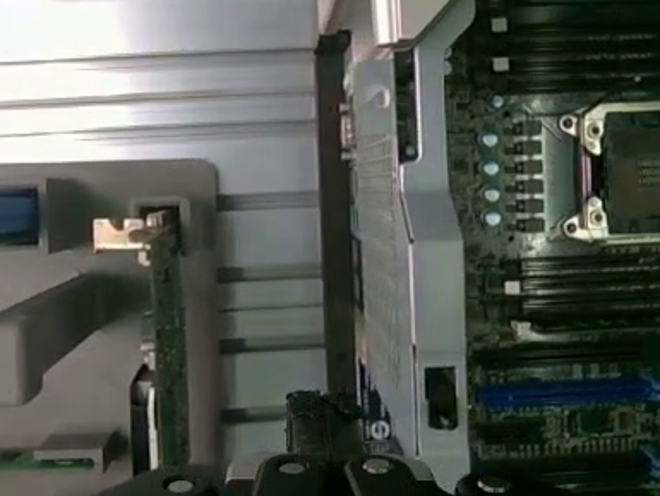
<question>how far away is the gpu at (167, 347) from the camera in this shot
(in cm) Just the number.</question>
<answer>30.8</answer>
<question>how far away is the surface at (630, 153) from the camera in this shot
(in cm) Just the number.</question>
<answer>36.6</answer>
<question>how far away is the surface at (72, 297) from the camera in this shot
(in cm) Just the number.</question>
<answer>31.4</answer>
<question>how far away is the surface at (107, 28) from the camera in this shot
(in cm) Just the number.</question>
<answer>35.8</answer>
